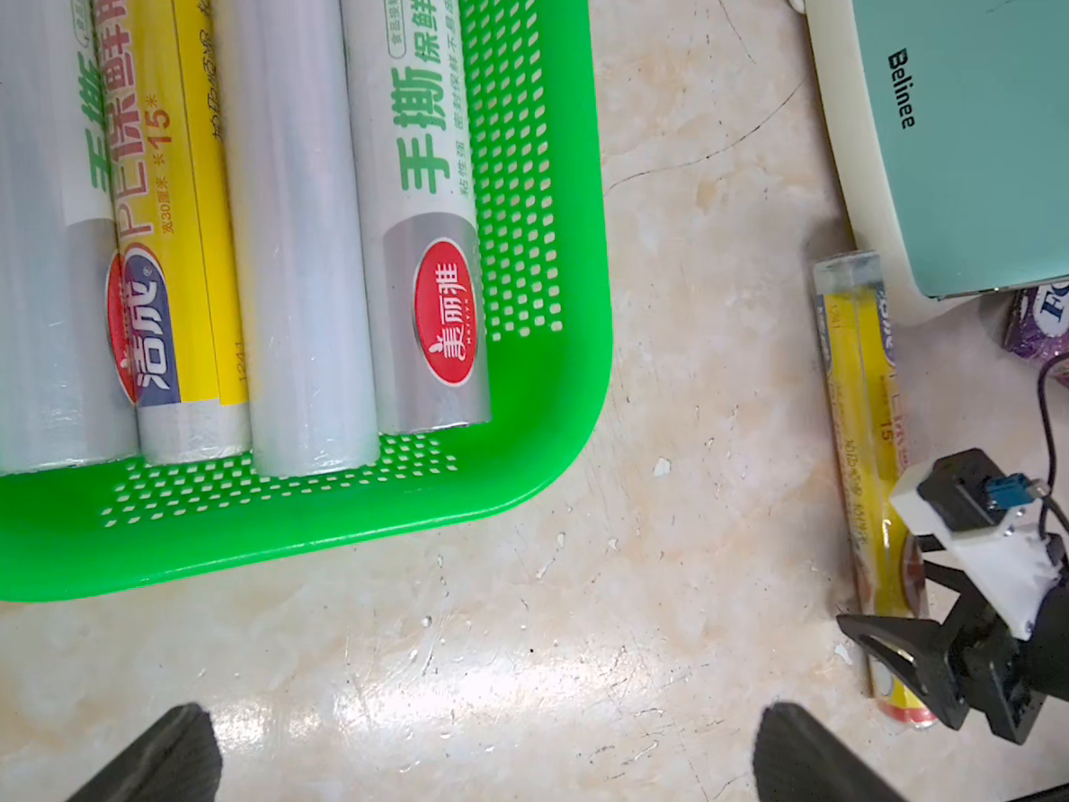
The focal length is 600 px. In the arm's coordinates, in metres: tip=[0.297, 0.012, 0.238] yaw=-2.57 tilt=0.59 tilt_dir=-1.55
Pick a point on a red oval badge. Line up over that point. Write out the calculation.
Red oval badge: pixel (446, 312)
Spot straight below the gripper: (334, 519)
Error right in the picture ≈ 0.034 m
Error up in the picture ≈ 0.085 m
Picture right, in the arm's axes = (cos(yaw), sin(yaw)) = (cos(-2.57), sin(-2.57)) = (-0.841, -0.541)
Picture up, in the arm's axes = (-sin(yaw), cos(yaw)) = (0.541, -0.841)
Move = error right × picture right + error up × picture up = 0.034 × (-0.841, -0.541) + 0.085 × (0.541, -0.841) = (0.017, -0.090) m
Goal = tip + move = (0.297, 0.012) + (0.017, -0.090) = (0.314, -0.078) m
Distance to move = √(0.017² + (-0.090)²) = 0.092 m
Lined up before the move (within 0.02 m)? 0.092 ≥ 0.02, so no
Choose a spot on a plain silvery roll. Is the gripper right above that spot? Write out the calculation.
Plain silvery roll: pixel (290, 209)
Spot straight below the gripper: (334, 519)
Error right in the picture ≈ -0.024 m
Error up in the picture ≈ 0.119 m
Picture right, in the arm's axes = (cos(yaw), sin(yaw)) = (cos(-2.57), sin(-2.57)) = (-0.841, -0.541)
Picture up, in the arm's axes = (-sin(yaw), cos(yaw)) = (0.541, -0.841)
Move = error right × picture right + error up × picture up = -0.024 × (-0.841, -0.541) + 0.119 × (0.541, -0.841) = (0.085, -0.087) m
Goal = tip + move = (0.297, 0.012) + (0.085, -0.087) = (0.382, -0.075) m
Distance to move = √(0.085² + (-0.087)²) = 0.122 m
Lined up (within 0.02 m)? 0.122 ≥ 0.02, so no
